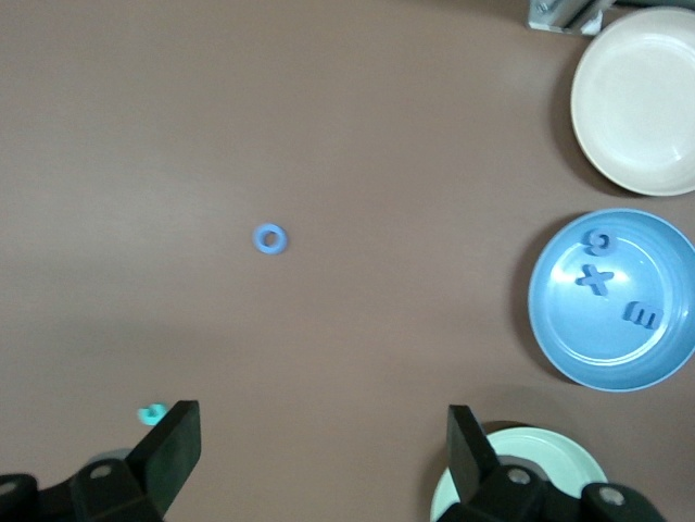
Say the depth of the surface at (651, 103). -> Approx. 45.5 cm.
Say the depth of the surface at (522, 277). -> Approx. 45.8 cm.
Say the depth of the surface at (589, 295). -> Approx. 45.7 cm.
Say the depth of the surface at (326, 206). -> Approx. 45.3 cm.
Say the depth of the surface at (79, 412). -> Approx. 45.0 cm.
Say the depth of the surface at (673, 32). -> Approx. 45.1 cm.
